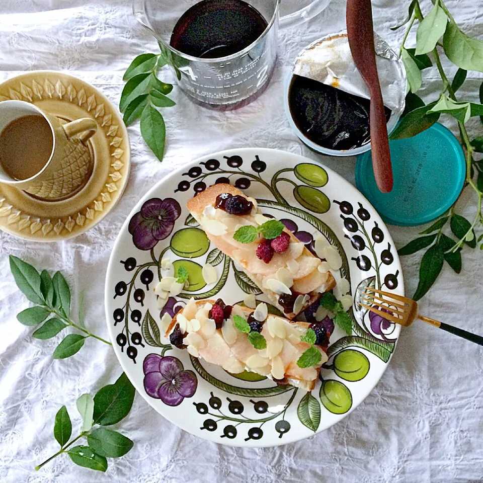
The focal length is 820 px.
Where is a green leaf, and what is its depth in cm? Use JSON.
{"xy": [153, 131], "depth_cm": 72.9}
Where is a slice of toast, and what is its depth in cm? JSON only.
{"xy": [241, 347], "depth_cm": 70.4}
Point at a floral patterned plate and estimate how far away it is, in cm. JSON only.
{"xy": [191, 249], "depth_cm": 73.9}
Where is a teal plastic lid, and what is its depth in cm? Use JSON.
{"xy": [417, 177], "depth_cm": 73.7}
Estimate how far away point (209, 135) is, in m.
0.74
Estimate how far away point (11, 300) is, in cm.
75.5
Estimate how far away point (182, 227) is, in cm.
73.8
